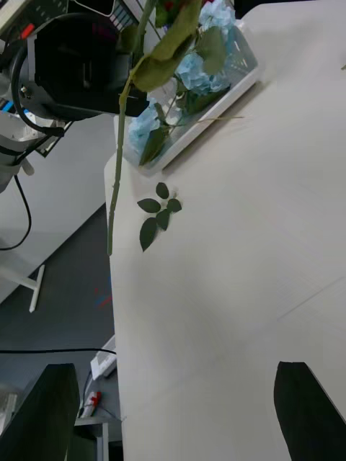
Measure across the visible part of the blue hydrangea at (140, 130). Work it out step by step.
True size ~ 10.4 cm
Opposite edges: (131, 144), (155, 108)
Size in the image = sqrt((155 - 131)**2 + (144 - 108)**2) = 43 px
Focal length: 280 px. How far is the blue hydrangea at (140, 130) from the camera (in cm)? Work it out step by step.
Distance = focal length * true size / size in the image = 280 * 10.4 / 43 = 67.7 cm
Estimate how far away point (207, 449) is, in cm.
30.3
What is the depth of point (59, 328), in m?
2.286
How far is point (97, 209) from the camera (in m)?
3.044
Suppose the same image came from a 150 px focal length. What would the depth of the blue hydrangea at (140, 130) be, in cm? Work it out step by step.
Distance = focal length * true size / size in the image = 150 * 10.4 / 43 = 36.3 cm
